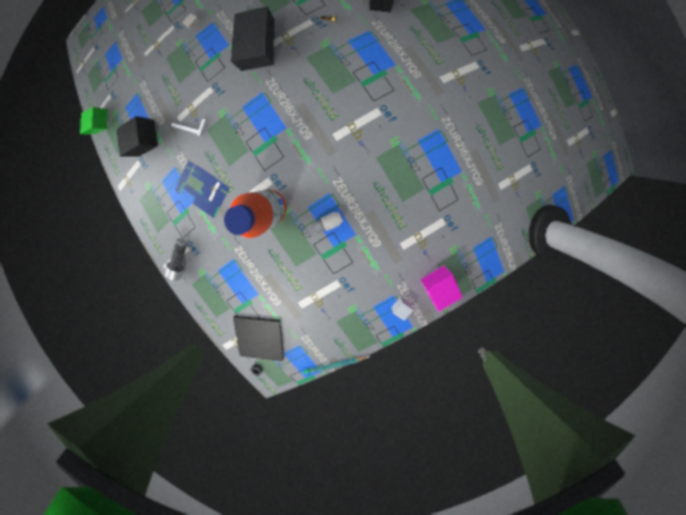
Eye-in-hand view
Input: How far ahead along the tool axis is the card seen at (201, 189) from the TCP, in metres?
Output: 0.290 m.
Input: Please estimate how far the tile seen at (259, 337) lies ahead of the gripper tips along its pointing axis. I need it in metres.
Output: 0.280 m.
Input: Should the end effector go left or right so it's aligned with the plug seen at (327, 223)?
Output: Left.
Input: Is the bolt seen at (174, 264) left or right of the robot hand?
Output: Left.
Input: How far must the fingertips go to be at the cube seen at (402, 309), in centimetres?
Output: 30.3 cm.
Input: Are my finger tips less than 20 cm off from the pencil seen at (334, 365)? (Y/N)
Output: N.
